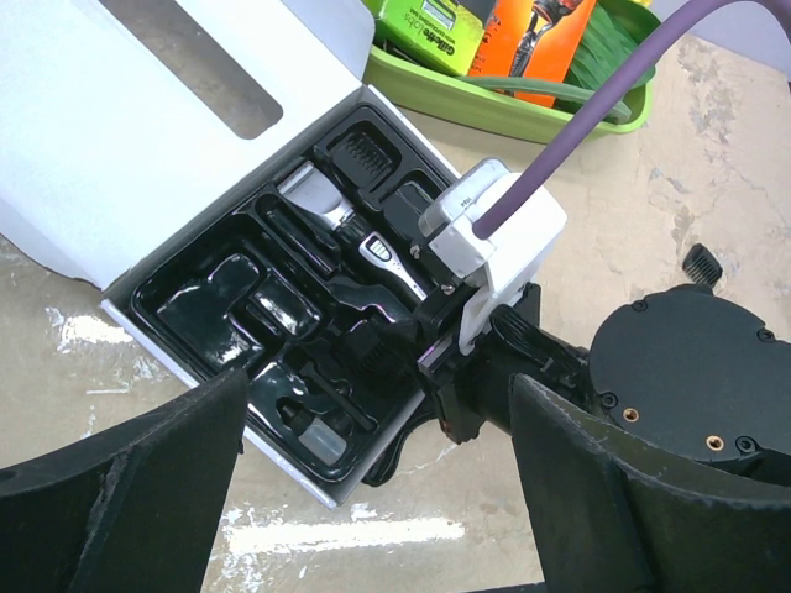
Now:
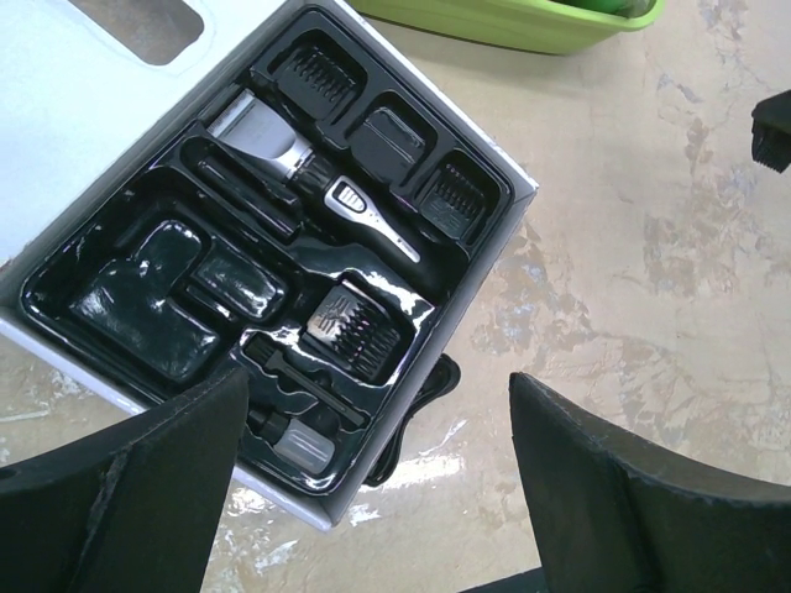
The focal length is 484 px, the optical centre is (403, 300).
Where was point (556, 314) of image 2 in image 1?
hidden
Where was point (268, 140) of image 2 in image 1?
[320, 200]
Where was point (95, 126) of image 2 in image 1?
[199, 181]
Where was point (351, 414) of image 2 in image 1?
[362, 420]
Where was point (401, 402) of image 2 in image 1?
[403, 415]
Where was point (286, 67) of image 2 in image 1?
[340, 146]
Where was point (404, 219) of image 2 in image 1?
[421, 269]
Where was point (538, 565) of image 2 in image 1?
[513, 582]
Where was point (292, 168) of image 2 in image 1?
[336, 222]
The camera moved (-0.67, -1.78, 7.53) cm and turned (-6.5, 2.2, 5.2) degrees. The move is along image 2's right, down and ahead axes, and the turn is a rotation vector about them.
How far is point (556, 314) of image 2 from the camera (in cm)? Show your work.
In image 1: hidden, so can't triangulate
Estimated depth ≈ 42.3 cm
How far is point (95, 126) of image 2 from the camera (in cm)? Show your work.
In image 1: (199, 181)
Lens distortion: small
Corrected for the turn = (199, 181) rotated by (6.5, -2.2, -5.2) degrees = (156, 139)
Disparity in x = 156 - 95 = 61 px
Pixels from centre = 156 - 403 = -247 px
Depth = (focal length · move right - pixels from centre · move ahead) / disparity = (484 · (-0.67) - (-247) · 7.53) / 61 = (-324.28 - (-1859.91)) / 61 = 1535.63 / 61 = 25.2 cm
